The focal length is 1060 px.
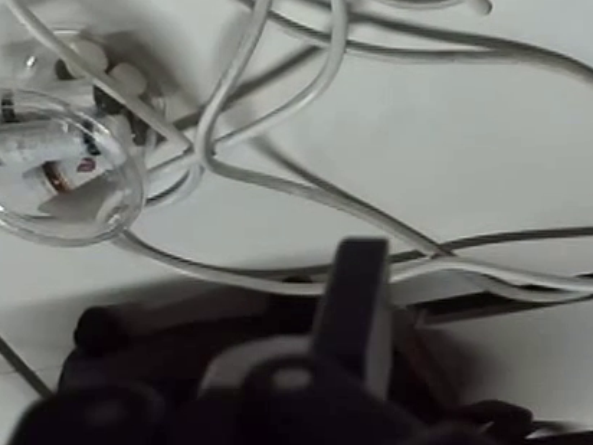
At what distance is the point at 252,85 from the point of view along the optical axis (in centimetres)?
65.9

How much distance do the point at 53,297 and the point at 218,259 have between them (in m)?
0.145

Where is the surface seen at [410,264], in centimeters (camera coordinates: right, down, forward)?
(8.0, 2.9, 73.4)

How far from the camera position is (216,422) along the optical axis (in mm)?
118

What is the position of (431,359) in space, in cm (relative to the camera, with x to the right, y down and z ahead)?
(10.4, 10.5, 81.1)

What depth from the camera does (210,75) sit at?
662mm

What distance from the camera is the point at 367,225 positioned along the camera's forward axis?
28.46 inches

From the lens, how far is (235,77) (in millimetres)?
612

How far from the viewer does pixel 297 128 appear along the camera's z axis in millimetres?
676

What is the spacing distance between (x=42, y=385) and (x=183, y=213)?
0.264 meters

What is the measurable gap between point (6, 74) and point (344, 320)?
601mm

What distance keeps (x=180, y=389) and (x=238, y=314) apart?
0.067 meters

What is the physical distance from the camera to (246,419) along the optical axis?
115 millimetres

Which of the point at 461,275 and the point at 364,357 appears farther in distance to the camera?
the point at 461,275

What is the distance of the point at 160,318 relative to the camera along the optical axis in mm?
844

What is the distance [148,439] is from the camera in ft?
0.359

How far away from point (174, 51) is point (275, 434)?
1.849ft

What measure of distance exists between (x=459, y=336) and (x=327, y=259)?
0.120 m

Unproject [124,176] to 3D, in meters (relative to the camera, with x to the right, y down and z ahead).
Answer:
(-0.102, -0.029, 0.672)
